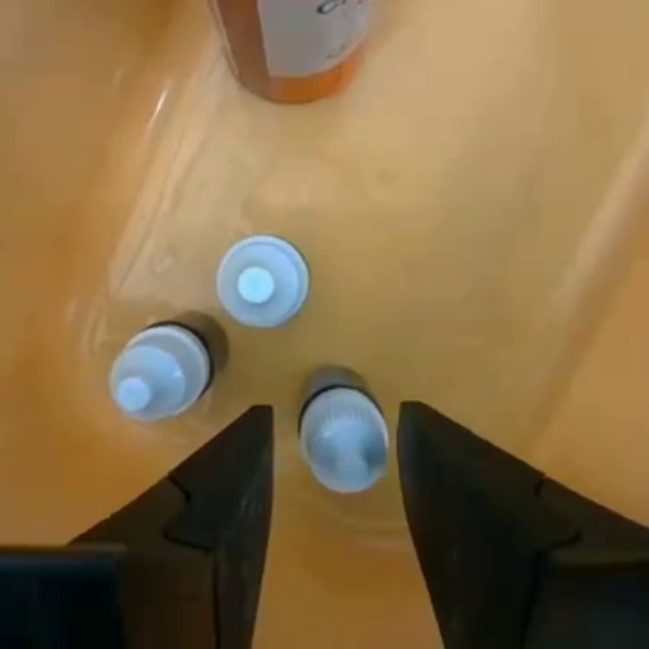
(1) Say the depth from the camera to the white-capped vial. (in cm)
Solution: 10.5
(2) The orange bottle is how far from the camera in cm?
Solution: 10.2
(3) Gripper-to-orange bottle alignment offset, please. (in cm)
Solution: left: 0.9 / up: 6.8
